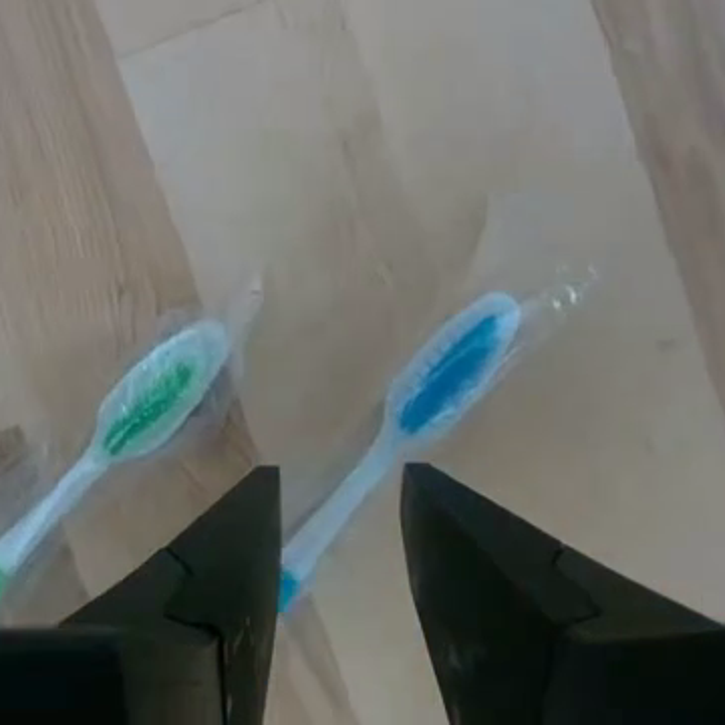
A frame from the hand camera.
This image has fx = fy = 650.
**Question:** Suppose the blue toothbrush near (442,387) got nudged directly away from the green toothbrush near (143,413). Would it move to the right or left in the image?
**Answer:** right

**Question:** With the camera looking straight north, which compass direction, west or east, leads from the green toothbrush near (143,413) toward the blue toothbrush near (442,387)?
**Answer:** east

